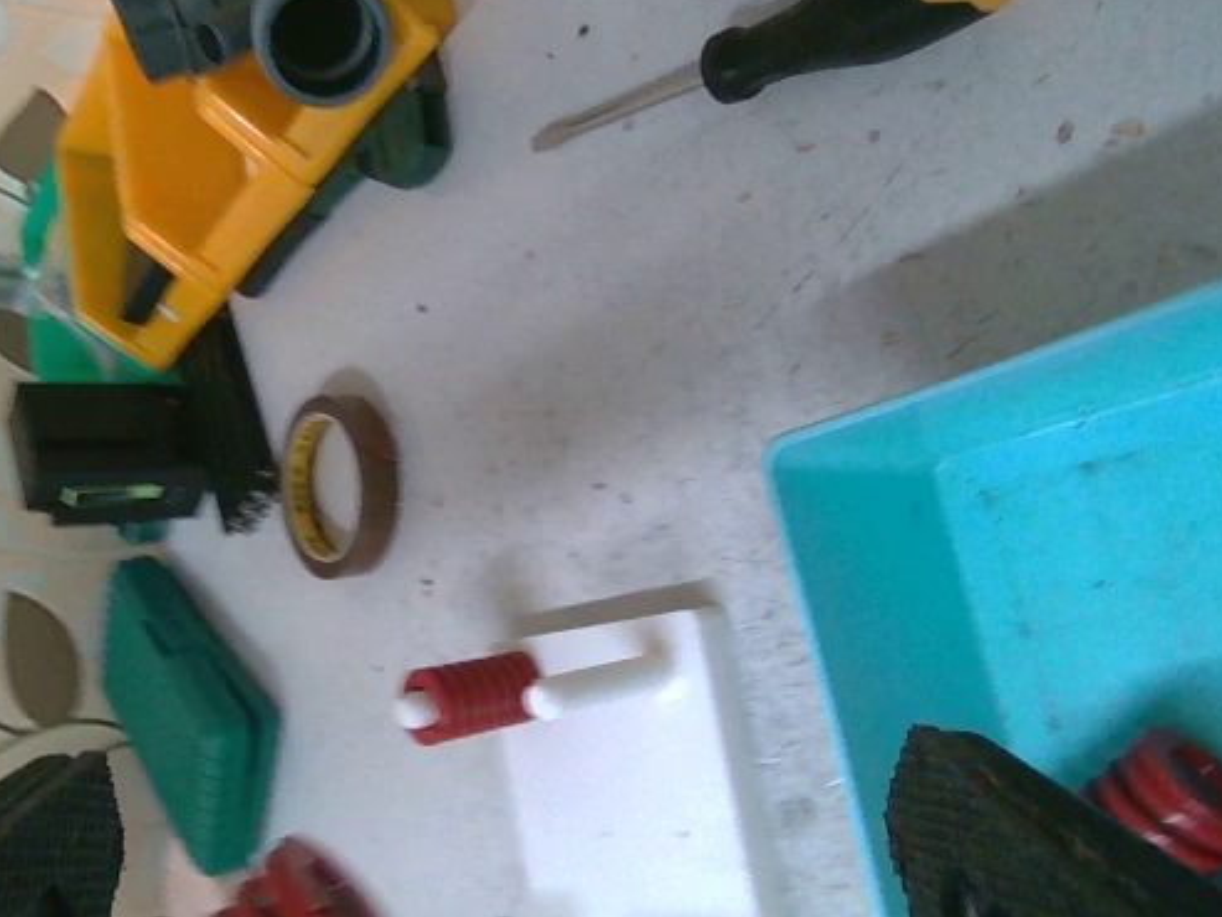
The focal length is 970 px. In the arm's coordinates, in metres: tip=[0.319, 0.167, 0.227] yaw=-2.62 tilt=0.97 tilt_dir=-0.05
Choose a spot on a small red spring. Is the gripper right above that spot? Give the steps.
Small red spring: pixel (472, 697)
Spot straight below the gripper: (1197, 588)
Gap right in the picture ~ -0.219 m
Gap up in the picture ~ -0.060 m
Picture right, in the arm's axes = (cos(yaw), sin(yaw)) = (cos(-2.62), sin(-2.62)) = (-0.867, -0.498)
Picture up, in the arm's axes = (-sin(yaw), cos(yaw)) = (0.498, -0.867)
Move = gap right * picture right + gap up * picture up = -0.219 * (-0.867, -0.498) + (-0.060) * (0.498, -0.867) = (0.160, 0.161) m
Target = tip + move = (0.319, 0.167) + (0.160, 0.161) = (0.479, 0.328) m
Distance to move = sqrt(0.160**2 + 0.161**2) = 0.227 m
Lined up (within 0.02 m)? 0.227 >= 0.02, so no
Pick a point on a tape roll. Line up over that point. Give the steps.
Tape roll: pixel (340, 484)
Spot straight below the gripper: (1197, 588)
Gap right in the picture ~ -0.395 m
Gap up in the picture ~ 0.017 m
Picture right, in the arm's axes = (cos(yaw), sin(yaw)) = (cos(-2.62), sin(-2.62)) = (-0.867, -0.498)
Picture up, in the arm's axes = (-sin(yaw), cos(yaw)) = (0.498, -0.867)
Move = gap right * picture right + gap up * picture up = -0.395 * (-0.867, -0.498) + 0.017 * (0.498, -0.867) = (0.351, 0.182) m
Target = tip + move = (0.319, 0.167) + (0.351, 0.182) = (0.670, 0.349) m
Distance to move = sqrt(0.351**2 + 0.182**2) = 0.395 m
Already lined up (within 0.02 m)? 0.395 >= 0.02, so no
